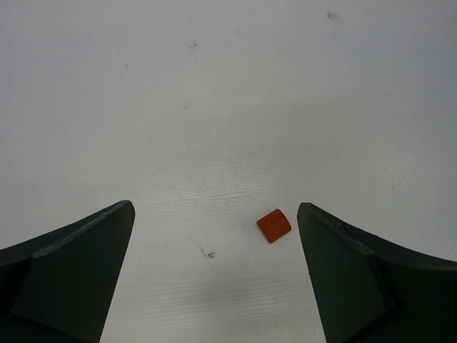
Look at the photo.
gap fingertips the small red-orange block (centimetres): 17
